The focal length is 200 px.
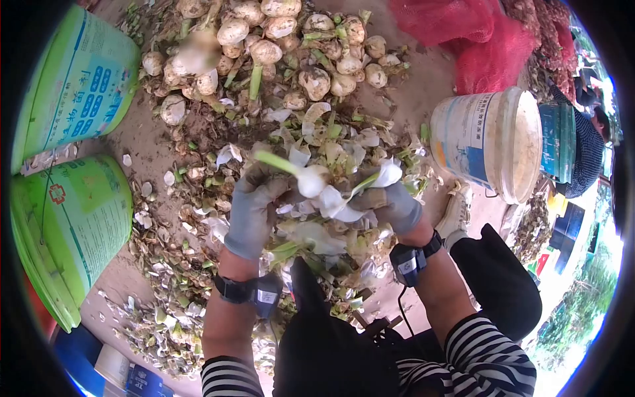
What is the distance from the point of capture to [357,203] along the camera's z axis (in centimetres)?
24.9

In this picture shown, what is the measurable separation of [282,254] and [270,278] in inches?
5.70

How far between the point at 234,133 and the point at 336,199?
0.859 feet

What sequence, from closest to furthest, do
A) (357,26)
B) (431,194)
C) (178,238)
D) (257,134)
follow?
1. (357,26)
2. (257,134)
3. (178,238)
4. (431,194)

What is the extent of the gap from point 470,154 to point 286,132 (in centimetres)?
38.6

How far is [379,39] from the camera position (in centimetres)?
32.2

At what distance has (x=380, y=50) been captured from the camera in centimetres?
33.3

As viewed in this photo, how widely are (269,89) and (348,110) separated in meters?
0.17

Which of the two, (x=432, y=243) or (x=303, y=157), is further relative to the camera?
(x=303, y=157)

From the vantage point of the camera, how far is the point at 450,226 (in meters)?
0.50

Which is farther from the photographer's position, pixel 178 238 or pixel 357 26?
pixel 178 238

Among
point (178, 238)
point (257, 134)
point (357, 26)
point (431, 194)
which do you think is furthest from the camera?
point (431, 194)

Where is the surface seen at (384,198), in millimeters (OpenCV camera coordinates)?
(78, 8, 236)

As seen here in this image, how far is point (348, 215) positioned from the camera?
0.25 m

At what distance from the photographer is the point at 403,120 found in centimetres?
44.1

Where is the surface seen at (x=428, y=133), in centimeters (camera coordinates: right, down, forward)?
(27.9, -14.9, 45.2)

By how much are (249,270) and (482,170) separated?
18.43 inches

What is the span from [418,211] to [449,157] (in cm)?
25.1

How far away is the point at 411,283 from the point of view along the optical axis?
0.26m

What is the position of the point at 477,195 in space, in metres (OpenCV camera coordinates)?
(0.587, 0.016, 0.588)

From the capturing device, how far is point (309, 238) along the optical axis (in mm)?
346

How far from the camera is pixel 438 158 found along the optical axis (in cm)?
47.5

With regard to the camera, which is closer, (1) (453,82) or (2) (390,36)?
(2) (390,36)
